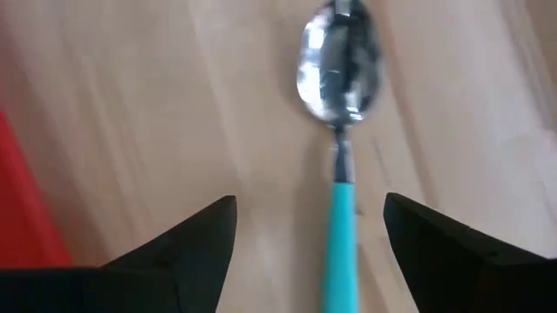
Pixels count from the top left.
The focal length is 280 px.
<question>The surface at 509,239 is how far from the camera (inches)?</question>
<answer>5.4 in</answer>
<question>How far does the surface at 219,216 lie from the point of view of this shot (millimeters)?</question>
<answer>84 mm</answer>
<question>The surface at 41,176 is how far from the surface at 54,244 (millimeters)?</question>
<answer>38 mm</answer>
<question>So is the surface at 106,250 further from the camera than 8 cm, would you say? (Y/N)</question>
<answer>Y</answer>
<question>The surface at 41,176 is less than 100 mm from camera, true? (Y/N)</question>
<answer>N</answer>
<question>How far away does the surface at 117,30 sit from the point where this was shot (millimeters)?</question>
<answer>140 mm</answer>
